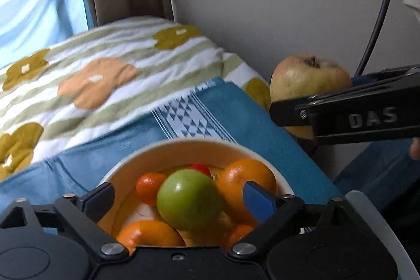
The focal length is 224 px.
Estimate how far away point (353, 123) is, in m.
0.08
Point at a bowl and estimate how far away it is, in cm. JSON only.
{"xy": [152, 150], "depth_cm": 24.1}
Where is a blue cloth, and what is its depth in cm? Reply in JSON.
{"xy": [62, 175], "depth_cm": 26.0}
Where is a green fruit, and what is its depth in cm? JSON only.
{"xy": [189, 200], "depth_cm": 17.0}
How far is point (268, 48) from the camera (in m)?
0.82
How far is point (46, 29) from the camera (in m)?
1.15
